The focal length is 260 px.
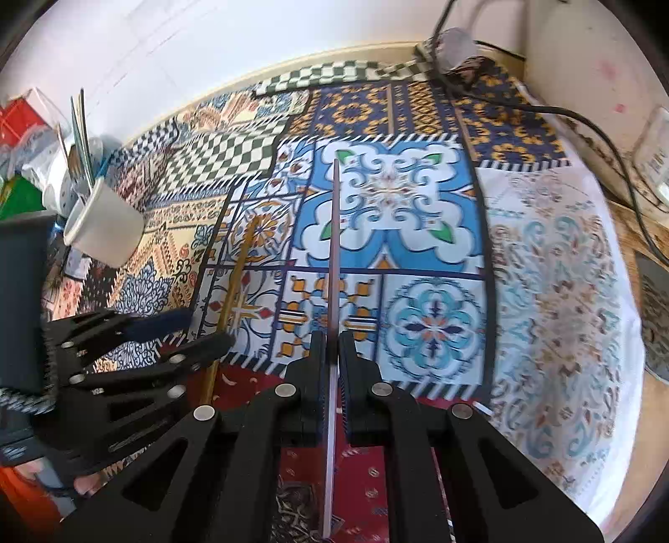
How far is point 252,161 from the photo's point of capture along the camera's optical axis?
0.800 feet

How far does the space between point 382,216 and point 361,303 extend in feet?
0.204

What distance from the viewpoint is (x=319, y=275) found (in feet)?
0.563

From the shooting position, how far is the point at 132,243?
0.252m

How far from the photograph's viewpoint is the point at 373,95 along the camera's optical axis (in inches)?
9.45

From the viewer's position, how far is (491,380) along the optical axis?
0.116 m

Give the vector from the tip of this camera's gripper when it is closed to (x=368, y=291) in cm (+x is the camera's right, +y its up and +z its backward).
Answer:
(2.4, 2.7, -2.8)

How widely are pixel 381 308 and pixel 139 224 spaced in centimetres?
30.4

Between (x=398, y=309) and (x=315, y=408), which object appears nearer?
(x=315, y=408)

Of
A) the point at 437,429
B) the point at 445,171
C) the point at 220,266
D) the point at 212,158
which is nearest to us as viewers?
the point at 437,429

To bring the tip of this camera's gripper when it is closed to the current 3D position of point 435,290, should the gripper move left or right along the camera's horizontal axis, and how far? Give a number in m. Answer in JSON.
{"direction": "right", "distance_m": 0.064}

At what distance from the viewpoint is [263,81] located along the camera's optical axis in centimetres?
28.3

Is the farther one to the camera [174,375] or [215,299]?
[215,299]

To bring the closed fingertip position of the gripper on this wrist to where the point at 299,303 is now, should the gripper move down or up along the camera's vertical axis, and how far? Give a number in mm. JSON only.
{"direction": "up", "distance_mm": 19}

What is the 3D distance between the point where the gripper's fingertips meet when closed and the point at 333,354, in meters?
0.016

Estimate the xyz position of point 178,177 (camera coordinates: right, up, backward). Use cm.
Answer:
(-19.8, 13.2, -28.6)

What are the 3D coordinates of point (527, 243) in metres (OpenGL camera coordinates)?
(0.137, 0.022, -0.136)

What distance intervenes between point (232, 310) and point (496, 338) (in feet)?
0.587

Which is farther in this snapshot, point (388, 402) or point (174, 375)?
point (174, 375)

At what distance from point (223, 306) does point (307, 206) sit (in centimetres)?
10.0

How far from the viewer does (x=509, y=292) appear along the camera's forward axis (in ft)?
0.425

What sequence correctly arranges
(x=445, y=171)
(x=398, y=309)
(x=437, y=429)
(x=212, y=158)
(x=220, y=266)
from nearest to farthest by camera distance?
(x=437, y=429), (x=398, y=309), (x=445, y=171), (x=220, y=266), (x=212, y=158)

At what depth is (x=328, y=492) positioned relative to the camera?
9.8cm

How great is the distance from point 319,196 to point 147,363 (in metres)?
0.216

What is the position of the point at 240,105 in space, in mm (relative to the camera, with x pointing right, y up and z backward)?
(-123, 242, -292)

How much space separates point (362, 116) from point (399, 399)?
0.256 metres

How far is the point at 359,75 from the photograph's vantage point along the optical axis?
0.832 ft
